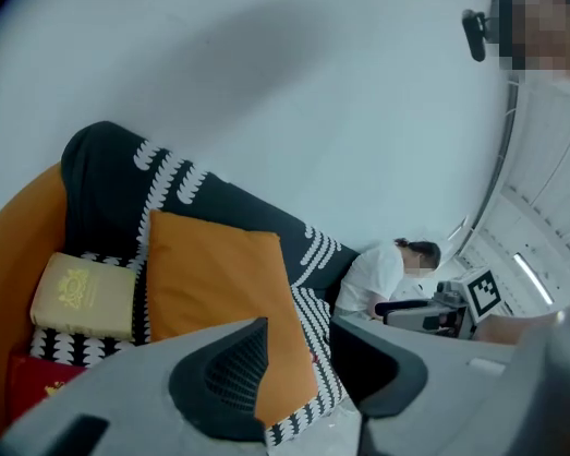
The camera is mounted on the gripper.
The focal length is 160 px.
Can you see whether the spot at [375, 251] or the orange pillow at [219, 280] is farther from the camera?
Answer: the spot at [375, 251]
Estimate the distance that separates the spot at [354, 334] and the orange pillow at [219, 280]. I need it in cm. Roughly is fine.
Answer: 32 centimetres
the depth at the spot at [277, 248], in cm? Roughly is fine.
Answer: 52 centimetres
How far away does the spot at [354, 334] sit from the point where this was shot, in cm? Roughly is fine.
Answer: 8 centimetres
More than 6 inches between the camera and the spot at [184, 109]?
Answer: yes
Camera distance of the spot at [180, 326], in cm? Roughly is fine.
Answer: 24 centimetres
